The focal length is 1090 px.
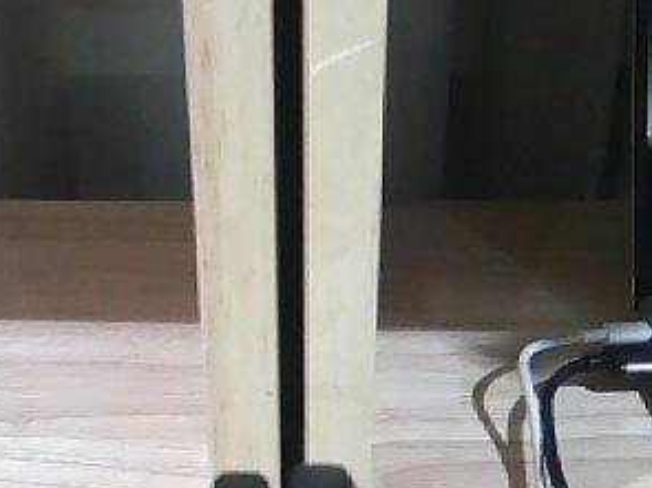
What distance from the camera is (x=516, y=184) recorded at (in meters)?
0.64

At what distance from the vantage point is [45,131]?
0.64m

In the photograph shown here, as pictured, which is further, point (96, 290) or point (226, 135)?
point (96, 290)

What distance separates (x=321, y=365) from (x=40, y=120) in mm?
445

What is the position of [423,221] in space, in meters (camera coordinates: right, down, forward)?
(0.049, -0.011, 0.548)

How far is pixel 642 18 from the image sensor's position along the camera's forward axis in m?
0.44

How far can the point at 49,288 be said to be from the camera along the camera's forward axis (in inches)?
18.75

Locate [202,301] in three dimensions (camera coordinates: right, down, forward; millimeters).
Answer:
(-29, 14, 252)

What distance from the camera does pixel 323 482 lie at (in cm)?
11.0

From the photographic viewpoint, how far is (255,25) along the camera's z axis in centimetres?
22.4

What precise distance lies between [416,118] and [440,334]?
0.21 meters

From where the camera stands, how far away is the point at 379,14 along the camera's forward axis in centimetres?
22.8

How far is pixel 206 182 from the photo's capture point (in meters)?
0.23

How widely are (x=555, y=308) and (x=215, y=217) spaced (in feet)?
0.86

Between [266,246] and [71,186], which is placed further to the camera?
[71,186]

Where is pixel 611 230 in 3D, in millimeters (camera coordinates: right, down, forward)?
(138, -6, 535)

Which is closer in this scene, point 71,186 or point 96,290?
point 96,290

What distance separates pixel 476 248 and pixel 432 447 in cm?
15.6

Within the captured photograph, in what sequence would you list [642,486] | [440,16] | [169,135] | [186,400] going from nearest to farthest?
[642,486], [186,400], [440,16], [169,135]

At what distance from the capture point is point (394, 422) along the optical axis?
39.8 cm

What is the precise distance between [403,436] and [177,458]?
0.266ft

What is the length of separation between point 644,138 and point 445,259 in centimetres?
10.9

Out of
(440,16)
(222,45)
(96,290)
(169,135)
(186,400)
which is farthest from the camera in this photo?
(169,135)
